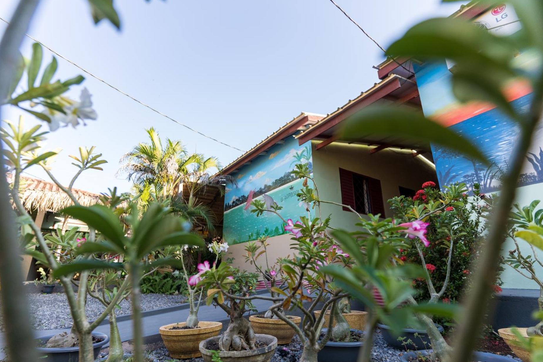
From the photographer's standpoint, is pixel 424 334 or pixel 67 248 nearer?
pixel 67 248

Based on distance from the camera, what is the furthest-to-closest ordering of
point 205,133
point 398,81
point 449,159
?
1. point 205,133
2. point 398,81
3. point 449,159

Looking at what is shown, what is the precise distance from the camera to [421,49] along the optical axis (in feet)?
0.66

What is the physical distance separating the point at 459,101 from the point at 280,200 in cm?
636

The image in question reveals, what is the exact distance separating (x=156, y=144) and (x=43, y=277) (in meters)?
3.77

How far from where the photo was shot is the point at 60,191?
24.7 feet

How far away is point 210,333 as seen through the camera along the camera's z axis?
2.86 m

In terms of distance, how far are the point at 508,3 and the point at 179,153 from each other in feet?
27.8

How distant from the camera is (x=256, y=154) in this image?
728cm

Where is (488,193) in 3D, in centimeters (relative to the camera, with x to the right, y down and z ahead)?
(239, 14, 345)

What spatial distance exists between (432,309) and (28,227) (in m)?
0.77

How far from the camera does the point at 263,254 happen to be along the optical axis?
22.6 feet

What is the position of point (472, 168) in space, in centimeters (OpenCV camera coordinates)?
(239, -14, 373)

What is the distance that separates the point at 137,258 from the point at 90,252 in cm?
7

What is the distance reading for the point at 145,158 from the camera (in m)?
8.01

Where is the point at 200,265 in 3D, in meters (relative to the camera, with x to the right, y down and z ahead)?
(-0.40, 0.47, 1.70)

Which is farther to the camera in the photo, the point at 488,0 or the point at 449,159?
the point at 449,159

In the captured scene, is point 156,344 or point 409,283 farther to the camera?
point 156,344

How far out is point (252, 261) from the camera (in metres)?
2.83

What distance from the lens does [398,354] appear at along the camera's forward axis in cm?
274

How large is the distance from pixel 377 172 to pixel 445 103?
328 cm

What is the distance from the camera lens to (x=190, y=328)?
2.93 m

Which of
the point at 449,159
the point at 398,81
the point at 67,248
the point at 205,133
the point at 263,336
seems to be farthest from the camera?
the point at 205,133
